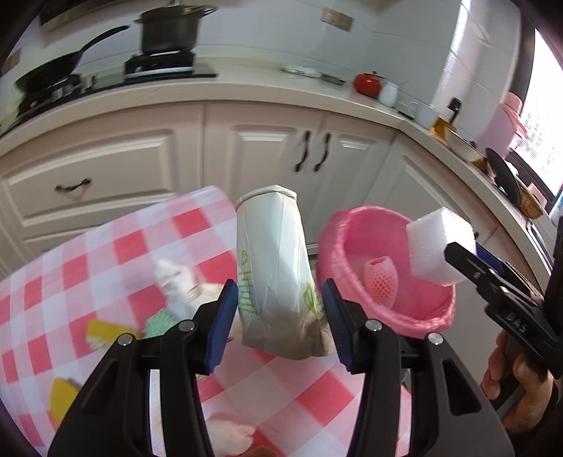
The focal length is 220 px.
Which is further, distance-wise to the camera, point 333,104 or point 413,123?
point 413,123

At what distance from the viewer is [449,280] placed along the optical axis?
171 mm

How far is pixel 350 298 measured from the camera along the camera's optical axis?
24.4 cm

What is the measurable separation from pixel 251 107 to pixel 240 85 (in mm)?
71

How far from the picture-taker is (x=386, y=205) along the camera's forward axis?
715 mm

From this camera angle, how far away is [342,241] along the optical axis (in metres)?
0.282

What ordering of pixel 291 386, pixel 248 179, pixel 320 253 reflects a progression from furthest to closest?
pixel 248 179, pixel 320 253, pixel 291 386

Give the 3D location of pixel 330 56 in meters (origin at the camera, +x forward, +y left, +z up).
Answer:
(0.827, -0.256, 0.899)

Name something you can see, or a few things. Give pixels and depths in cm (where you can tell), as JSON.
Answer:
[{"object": "foam block", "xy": [439, 242], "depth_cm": 15.6}, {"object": "green cloth", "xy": [158, 323], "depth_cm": 18.5}, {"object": "bin", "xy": [352, 246], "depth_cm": 41.2}, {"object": "crumpled white paper cup", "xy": [274, 266], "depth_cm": 10.1}, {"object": "pink foam fruit net", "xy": [380, 277]}]

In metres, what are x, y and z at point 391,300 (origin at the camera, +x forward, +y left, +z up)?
(0.389, -0.227, -0.143)

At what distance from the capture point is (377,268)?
396 millimetres

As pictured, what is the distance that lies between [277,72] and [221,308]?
892 mm

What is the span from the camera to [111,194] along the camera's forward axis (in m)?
0.433

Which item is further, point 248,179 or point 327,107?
point 248,179

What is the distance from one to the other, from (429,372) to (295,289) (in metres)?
0.068

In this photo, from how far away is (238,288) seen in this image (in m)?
0.111

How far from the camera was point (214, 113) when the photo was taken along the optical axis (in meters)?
0.405

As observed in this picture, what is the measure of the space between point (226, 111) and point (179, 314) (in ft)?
1.332
